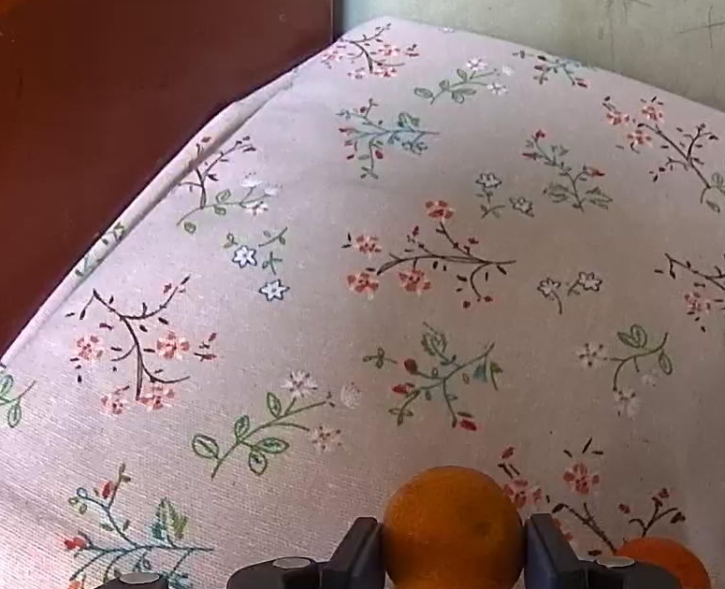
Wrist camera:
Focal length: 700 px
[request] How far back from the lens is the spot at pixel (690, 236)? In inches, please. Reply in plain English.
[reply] The spot at pixel (690, 236) appears at a camera distance of 10.5 inches.
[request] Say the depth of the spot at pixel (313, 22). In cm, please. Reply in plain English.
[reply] The estimated depth of the spot at pixel (313, 22) from the camera is 36.4 centimeters.
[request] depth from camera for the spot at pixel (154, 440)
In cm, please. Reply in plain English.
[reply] The z-distance from the camera to the spot at pixel (154, 440) is 20.5 centimeters.
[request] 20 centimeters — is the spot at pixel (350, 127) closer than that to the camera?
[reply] No
